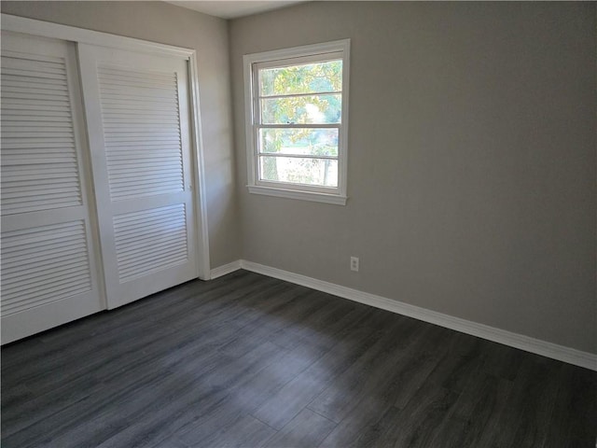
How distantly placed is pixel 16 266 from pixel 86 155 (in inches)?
34.9

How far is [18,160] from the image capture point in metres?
2.38

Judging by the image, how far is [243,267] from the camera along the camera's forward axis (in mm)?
4016

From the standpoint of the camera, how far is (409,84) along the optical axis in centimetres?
262

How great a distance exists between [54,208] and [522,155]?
314 cm

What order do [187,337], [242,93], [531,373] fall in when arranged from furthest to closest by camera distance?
1. [242,93]
2. [187,337]
3. [531,373]

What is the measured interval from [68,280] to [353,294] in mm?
2253

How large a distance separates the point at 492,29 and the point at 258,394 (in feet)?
8.47

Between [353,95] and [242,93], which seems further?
[242,93]

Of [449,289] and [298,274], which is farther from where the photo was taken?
[298,274]

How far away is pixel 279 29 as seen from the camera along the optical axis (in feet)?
10.5

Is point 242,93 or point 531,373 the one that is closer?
point 531,373

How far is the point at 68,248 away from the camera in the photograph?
2707mm

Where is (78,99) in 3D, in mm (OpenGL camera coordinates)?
(-1562, 886, -2623)

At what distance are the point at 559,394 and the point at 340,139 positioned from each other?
2.21m

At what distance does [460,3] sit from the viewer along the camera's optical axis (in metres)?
2.34

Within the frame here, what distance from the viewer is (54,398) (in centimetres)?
206

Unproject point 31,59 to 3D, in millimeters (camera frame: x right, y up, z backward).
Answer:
(-1712, 1055, -2363)

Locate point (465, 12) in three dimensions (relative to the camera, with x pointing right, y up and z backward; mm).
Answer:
(1059, 1337, -2334)

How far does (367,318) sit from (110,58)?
277 centimetres

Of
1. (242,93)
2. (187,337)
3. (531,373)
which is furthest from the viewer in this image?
(242,93)

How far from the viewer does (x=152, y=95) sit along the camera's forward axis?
10.0 ft

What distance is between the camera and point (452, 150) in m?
2.53
